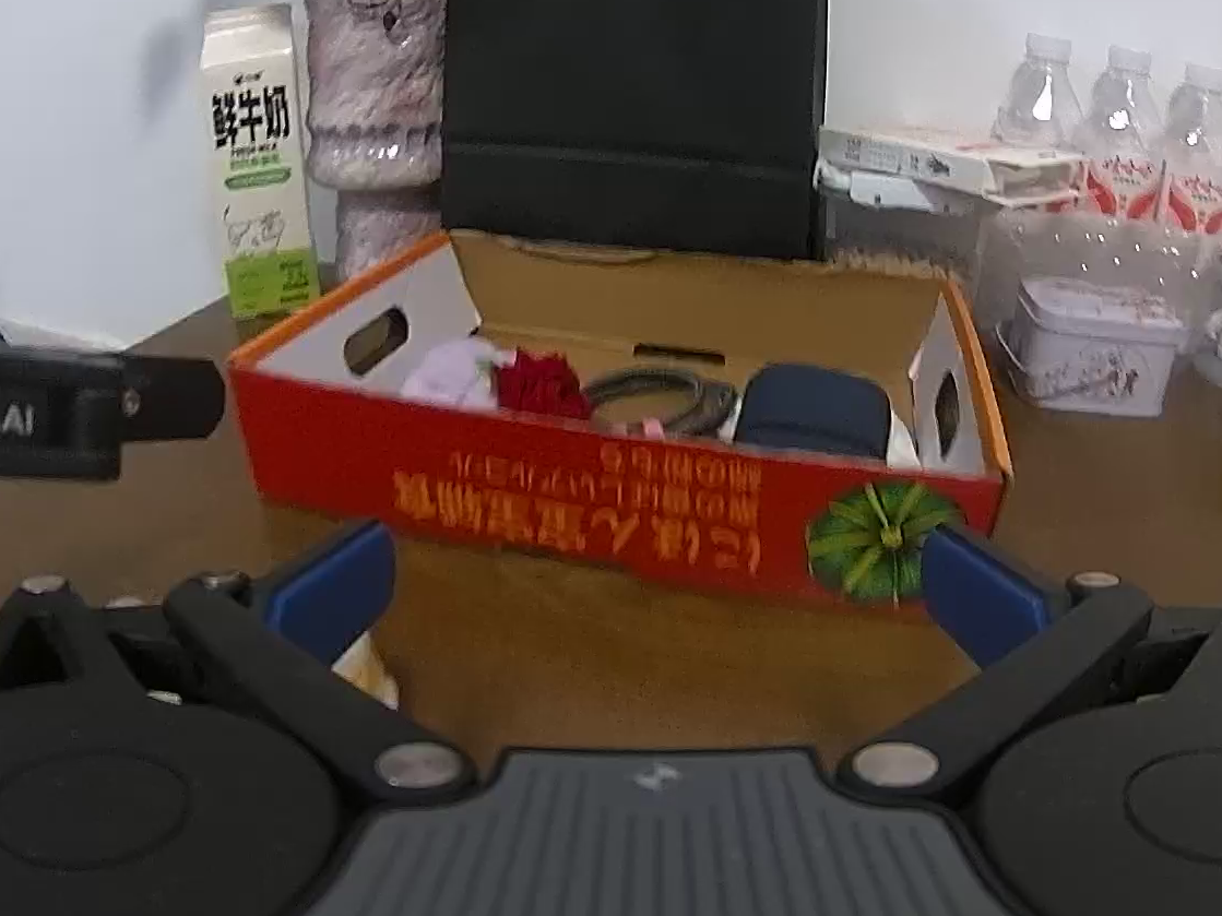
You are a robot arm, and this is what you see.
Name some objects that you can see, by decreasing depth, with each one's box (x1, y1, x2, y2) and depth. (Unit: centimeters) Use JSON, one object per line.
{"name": "milk carton", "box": [201, 4, 319, 318], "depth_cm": 49.8}
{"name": "clear plastic bottle", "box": [993, 34, 1082, 147], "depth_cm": 49.7}
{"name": "clear plastic bottle", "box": [1078, 46, 1162, 219], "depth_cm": 48.9}
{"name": "white flat box", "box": [999, 278, 1186, 417], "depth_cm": 44.3}
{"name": "red flower", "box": [493, 349, 591, 419], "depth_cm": 36.3}
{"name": "red cardboard box", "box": [229, 233, 1010, 607], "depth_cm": 31.8}

